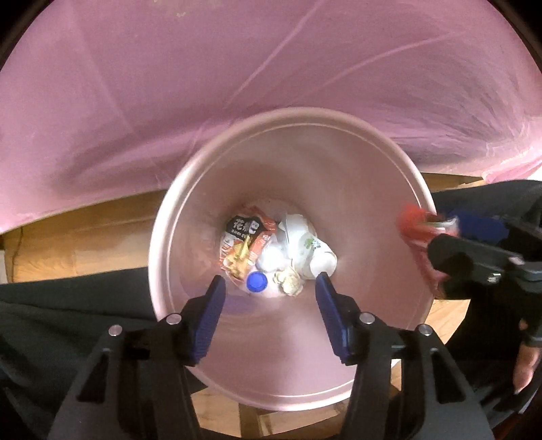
Tell me how far into the scene the surface at 296,381 sits, measured from the camera. [mm] Digits only.

114

Estimate the distance between the camera and the surface at 382,100. [mm] Digits only.

121

Tell me the distance from the camera to the surface at 393,107. [mm] Digits only.

129

Is the surface at 120,362 nearer the camera than the surface at 403,129, or is it the reverse?

surface at 120,362

Is the surface at 299,87 located more distant from the camera compared to the surface at 158,369?

Yes

For the log: distance between the surface at 382,100 and the surface at 158,369 in mm? Digits only.

202

